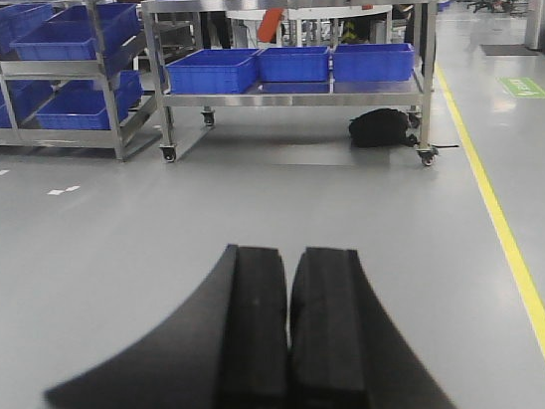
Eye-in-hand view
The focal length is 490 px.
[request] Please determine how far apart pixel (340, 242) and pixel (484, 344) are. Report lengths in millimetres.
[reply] It comes to 654 mm.
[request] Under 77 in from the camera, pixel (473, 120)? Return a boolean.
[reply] false
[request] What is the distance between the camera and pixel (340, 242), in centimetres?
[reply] The camera is 188.2 cm from pixel (340, 242).
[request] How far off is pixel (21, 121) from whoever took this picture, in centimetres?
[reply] Depth: 286.5 cm.
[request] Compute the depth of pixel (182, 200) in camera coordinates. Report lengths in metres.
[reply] It's 2.260 m away.
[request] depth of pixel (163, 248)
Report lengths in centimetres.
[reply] Depth: 189.5 cm.
